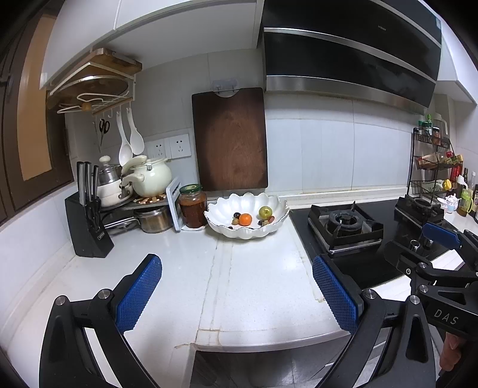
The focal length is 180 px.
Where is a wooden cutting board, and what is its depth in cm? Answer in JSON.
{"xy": [230, 140], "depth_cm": 65.4}
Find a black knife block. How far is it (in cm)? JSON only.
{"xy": [88, 227], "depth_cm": 44.5}
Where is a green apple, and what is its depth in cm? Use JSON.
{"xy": [266, 212], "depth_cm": 63.1}
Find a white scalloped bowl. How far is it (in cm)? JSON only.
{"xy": [269, 229], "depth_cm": 51.8}
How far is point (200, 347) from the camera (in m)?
0.254
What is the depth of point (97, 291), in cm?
35.4
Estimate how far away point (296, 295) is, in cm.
33.9
